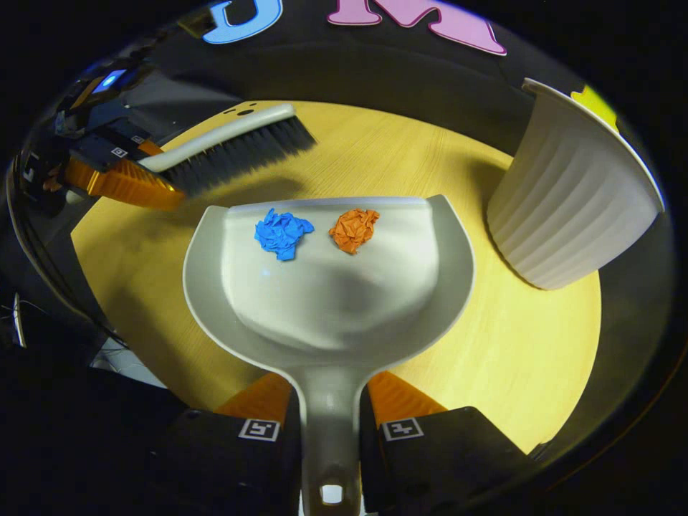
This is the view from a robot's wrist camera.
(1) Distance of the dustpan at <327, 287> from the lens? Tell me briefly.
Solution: That's 0.167 metres.
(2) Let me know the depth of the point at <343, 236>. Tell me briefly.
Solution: Approximately 0.174 metres.
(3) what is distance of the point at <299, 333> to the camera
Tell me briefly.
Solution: I'd say 0.148 metres.
